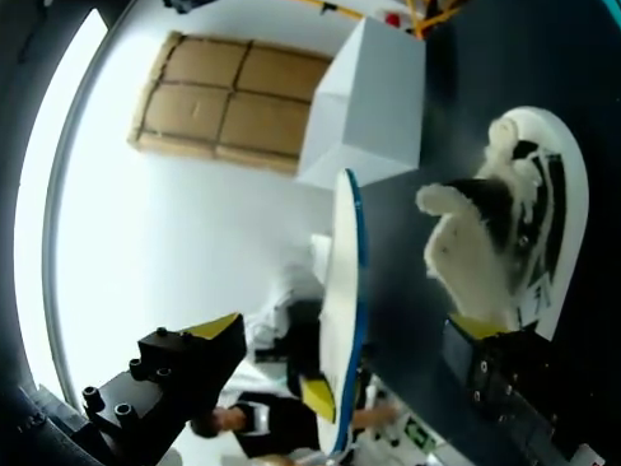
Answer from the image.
Report the depth value at the surface at [176, 276].
144.9cm
The surface at [307, 51] is further than the surface at [451, 144] by how much?
114.1cm
Compute the norm of the vector from the surface at [423, 111] to the surface at [532, 294].
37.9cm
Note to self: check how much farther the surface at [311, 15] is from the camera than the surface at [423, 111].
108.3cm
